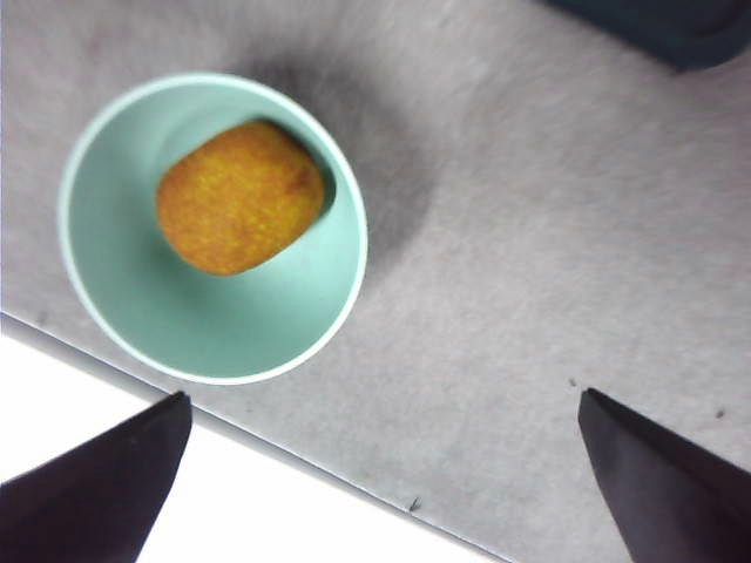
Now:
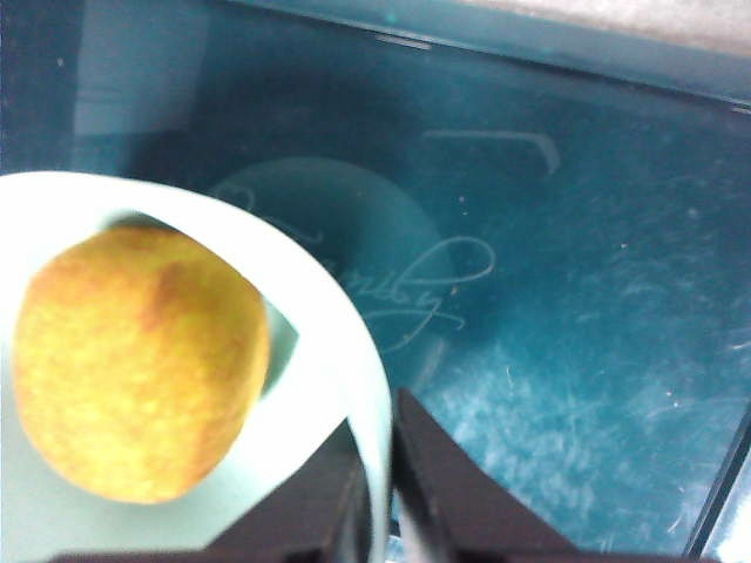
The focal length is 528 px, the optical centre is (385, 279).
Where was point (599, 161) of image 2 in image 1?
out of view
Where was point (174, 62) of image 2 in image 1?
out of view
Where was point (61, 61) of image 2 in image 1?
out of view
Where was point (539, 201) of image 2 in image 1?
out of view
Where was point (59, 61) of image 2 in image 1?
out of view
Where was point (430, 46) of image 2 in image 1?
out of view
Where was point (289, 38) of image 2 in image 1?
out of view
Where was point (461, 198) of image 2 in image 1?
out of view
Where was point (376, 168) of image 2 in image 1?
out of view
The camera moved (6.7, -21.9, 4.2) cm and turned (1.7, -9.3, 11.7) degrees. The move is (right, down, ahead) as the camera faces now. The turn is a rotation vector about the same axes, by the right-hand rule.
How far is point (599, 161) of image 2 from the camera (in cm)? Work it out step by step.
Match in image 1: out of view, so can't triangulate
Estimated depth ≈ 13.8 cm
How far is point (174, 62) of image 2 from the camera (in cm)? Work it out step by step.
Match in image 1: out of view, so can't triangulate
Estimated depth ≈ 15.3 cm
